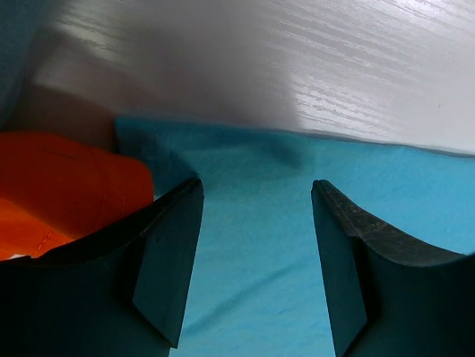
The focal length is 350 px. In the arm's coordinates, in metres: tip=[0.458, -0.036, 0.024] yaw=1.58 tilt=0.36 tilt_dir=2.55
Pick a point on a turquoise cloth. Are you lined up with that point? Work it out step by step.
Turquoise cloth: pixel (256, 300)
Going straight down, the gripper lands at: (253, 172)
Offset right in the picture ≈ -0.001 m
Offset up in the picture ≈ -0.105 m
Picture right, in the arm's axes = (cos(yaw), sin(yaw)) = (cos(1.58), sin(1.58)) = (-0.009, 1.000)
Picture up, in the arm's axes = (-sin(yaw), cos(yaw)) = (-1.000, -0.009)
Move = offset right × picture right + offset up × picture up = -0.001 × (-0.009, 1.000) + (-0.105) × (-1.000, -0.009) = (0.105, 0.000) m
Target = tip + move = (0.458, -0.036) + (0.105, 0.000) = (0.563, -0.036) m
Length of the move = √(0.105² + 0.000²) = 0.105 m
Lined up (within 0.02 m)? 0.105 ≥ 0.02, so no
